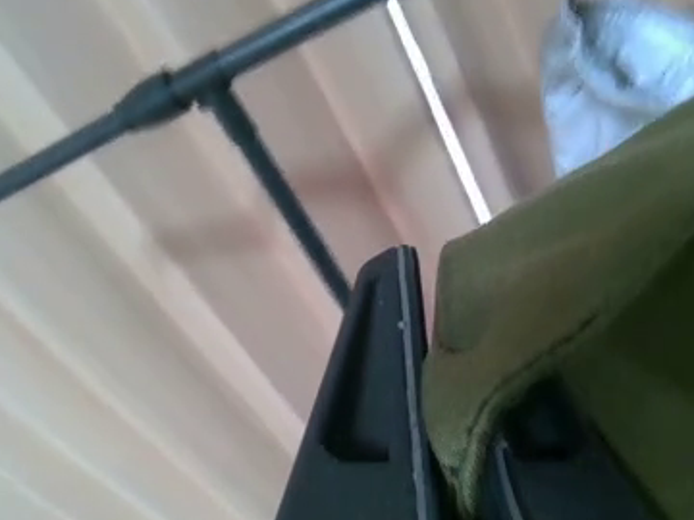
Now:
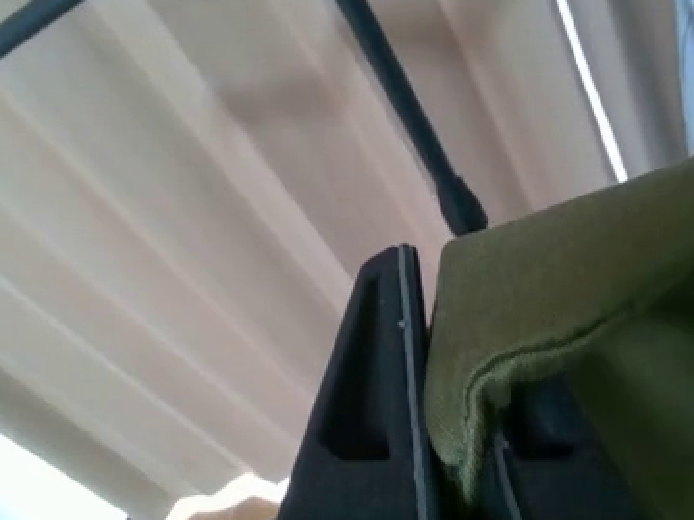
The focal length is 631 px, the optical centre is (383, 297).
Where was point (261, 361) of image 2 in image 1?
[195, 477]
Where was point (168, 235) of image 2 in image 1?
[102, 360]
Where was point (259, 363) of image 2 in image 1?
[193, 479]
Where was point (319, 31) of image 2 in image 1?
[248, 181]
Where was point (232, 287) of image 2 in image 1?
[166, 407]
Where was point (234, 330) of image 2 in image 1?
[168, 448]
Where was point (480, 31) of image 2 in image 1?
[391, 181]
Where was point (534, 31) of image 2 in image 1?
[438, 181]
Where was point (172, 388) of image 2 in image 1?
[102, 509]
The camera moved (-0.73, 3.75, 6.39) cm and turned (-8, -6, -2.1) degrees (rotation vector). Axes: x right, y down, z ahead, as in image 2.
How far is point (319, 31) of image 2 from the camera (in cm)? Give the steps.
Same point in image 1: (248, 181)
Lens distortion: small
With the camera's turn undone = (248, 181) rotated by (8, 6, 2.1) degrees = (318, 86)
Disparity in y = 86 - 31 = 55 px
Pixels from centre = 86 - 297 = -211 px
Depth = (focal length * move down - pixels from centre * move ahead) / disparity = (631 * 3.75 - (-211) * 6.39) / 55 = (2366.25 - (-1348.29)) / 55 = 3714.54 / 55 = 67.5 cm
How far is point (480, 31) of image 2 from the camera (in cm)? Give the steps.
Same point in image 1: (391, 181)
Lens distortion: small
With the camera's turn undone = (391, 181) rotated by (8, 6, 2.1) degrees = (465, 87)
Disparity in y = 87 - 31 = 56 px
Pixels from centre = 87 - 297 = -210 px
Depth = (focal length * move down - pixels from centre * move ahead) / disparity = (631 * 3.75 - (-210) * 6.39) / 56 = (2366.25 - (-1341.9)) / 56 = 3708.15 / 56 = 66.2 cm
